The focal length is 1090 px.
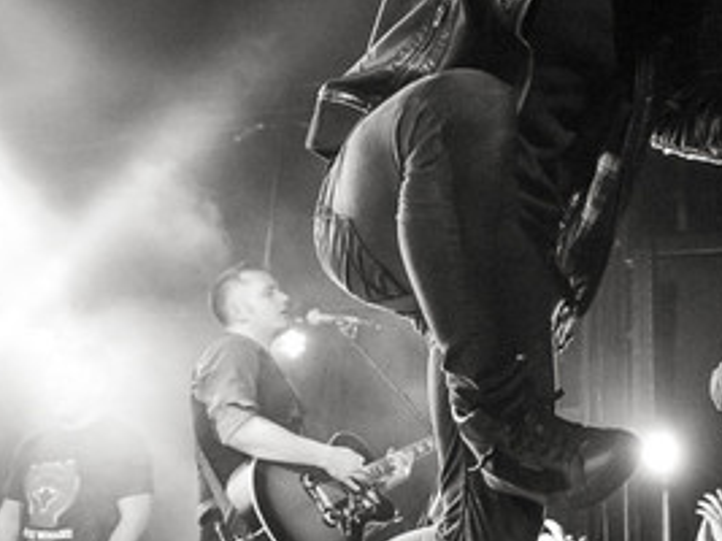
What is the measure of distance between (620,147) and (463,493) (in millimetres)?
782

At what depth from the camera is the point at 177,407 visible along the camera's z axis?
727cm

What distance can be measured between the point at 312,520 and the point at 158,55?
14.9 feet

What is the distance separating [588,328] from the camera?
6.30 metres

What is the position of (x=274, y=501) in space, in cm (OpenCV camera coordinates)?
(-27, 78, 394)

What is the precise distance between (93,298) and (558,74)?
6.14m

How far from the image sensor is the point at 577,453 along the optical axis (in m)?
1.97

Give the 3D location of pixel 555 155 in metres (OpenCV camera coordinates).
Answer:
(0.39, -0.23, 2.19)

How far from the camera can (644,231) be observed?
683 centimetres

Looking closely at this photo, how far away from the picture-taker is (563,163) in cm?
223

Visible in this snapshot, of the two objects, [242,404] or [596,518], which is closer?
[242,404]

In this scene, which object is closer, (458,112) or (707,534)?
(458,112)

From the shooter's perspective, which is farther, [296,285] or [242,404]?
[296,285]

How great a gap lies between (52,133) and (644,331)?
454 centimetres

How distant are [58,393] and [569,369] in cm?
324

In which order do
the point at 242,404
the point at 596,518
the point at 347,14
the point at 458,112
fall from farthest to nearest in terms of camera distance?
the point at 347,14
the point at 596,518
the point at 242,404
the point at 458,112

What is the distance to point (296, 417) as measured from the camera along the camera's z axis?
4893mm

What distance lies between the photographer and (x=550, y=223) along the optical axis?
2188 mm

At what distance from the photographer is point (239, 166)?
25.4 ft

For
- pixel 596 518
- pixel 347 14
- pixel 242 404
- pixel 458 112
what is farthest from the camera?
pixel 347 14

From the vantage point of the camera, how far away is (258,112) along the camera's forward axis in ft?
25.2

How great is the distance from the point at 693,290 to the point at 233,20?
346 centimetres

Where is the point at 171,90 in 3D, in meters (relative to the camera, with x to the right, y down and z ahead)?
(-1.24, -1.24, 7.89)
